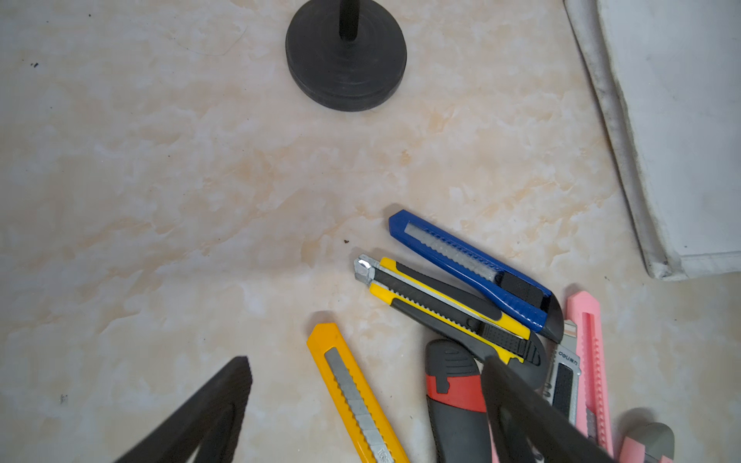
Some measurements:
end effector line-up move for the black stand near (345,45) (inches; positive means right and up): [-0.7, +4.6]
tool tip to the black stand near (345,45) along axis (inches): 8.1
